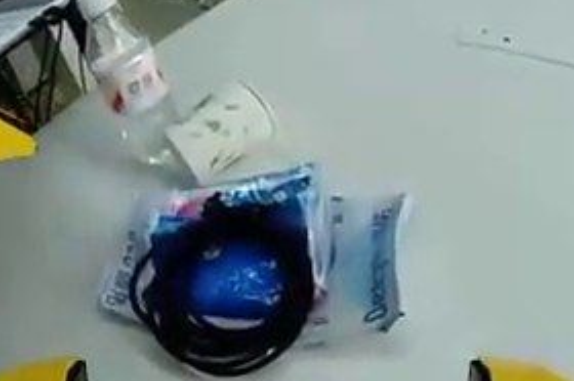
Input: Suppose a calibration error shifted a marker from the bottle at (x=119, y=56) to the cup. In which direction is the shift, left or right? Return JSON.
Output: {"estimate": "right"}
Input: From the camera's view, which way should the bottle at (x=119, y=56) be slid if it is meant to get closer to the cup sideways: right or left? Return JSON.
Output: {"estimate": "right"}
